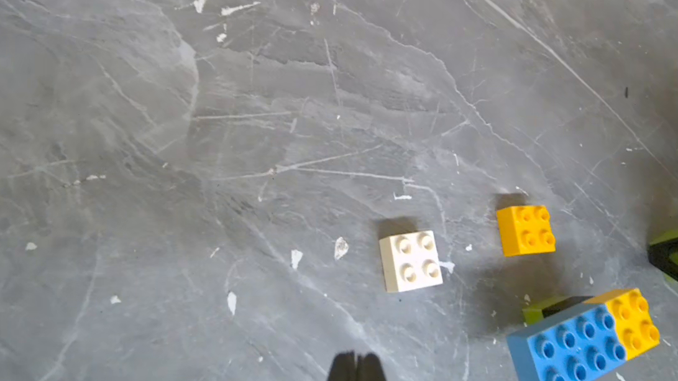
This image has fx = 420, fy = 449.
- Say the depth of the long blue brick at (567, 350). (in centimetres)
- 23.1 centimetres
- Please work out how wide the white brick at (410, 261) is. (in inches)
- 1.4 inches
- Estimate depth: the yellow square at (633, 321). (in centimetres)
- 25.3 centimetres
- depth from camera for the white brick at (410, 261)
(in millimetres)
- 260 millimetres
